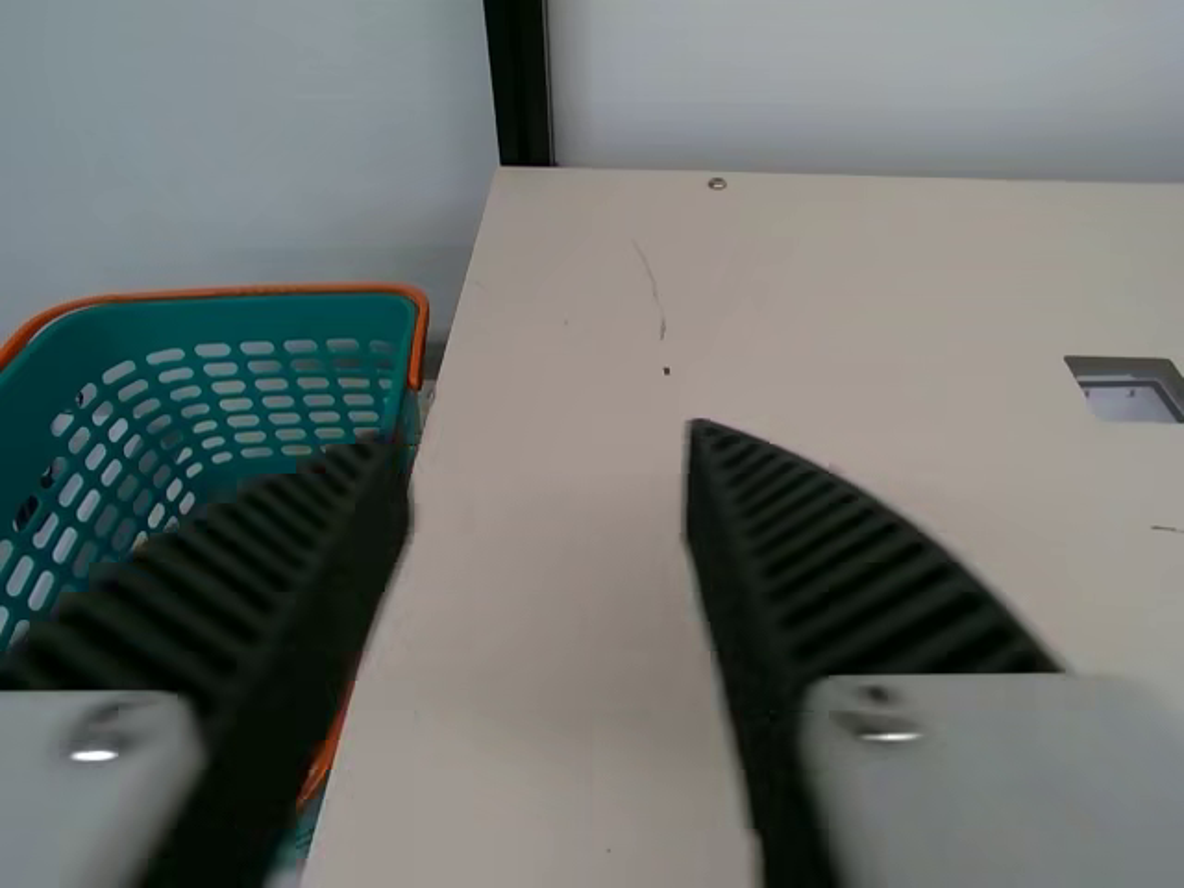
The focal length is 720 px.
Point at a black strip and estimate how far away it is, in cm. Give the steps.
Pixel: (531, 78)
Edge pixels: (493, 84), (548, 81)
Apparent size = sqrt((548 - 493)^2 + (84 - 81)^2) = 55 px
True size ≈ 4.0 cm
Distance from the camera = focal length * true size / apparent size = 720 * 4.0 / 55 = 52.4 cm
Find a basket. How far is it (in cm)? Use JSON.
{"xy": [145, 402], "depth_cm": 56.7}
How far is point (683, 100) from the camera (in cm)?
56.0
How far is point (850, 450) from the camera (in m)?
0.372
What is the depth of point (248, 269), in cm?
69.9
